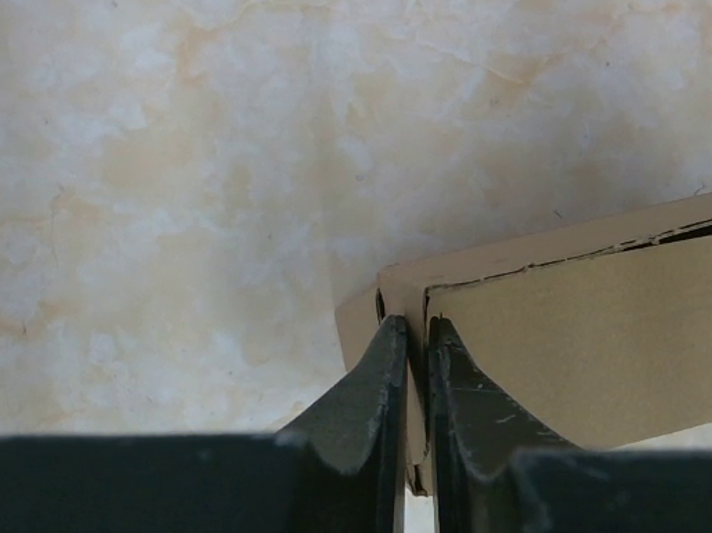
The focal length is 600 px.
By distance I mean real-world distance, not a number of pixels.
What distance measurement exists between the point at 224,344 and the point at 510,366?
0.214 metres

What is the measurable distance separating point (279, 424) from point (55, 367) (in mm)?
123

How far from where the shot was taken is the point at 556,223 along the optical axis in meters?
0.373

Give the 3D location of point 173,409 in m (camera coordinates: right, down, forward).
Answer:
(-0.099, 0.079, 0.343)

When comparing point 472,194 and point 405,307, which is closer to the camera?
point 405,307

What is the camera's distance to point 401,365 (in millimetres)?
114

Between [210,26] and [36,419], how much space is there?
0.784 feet

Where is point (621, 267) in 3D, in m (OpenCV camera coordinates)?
(0.081, 0.000, 0.175)

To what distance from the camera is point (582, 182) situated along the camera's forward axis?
0.376 metres

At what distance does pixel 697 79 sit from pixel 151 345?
39.4 centimetres

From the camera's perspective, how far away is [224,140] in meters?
0.355

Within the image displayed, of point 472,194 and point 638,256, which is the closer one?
point 638,256

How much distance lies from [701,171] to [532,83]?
0.440 feet

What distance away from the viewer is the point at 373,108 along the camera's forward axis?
36.5 centimetres

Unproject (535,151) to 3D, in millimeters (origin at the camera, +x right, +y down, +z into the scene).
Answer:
(116, -74, 374)

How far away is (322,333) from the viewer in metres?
0.353

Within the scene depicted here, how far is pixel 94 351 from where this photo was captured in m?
0.341

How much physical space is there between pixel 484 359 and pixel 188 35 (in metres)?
0.282

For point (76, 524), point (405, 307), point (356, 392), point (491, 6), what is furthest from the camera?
point (491, 6)

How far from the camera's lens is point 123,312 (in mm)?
344

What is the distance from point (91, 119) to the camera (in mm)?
349

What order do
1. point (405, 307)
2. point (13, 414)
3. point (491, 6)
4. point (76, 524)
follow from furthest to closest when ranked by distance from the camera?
1. point (491, 6)
2. point (13, 414)
3. point (405, 307)
4. point (76, 524)

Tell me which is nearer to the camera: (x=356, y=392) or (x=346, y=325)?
(x=356, y=392)
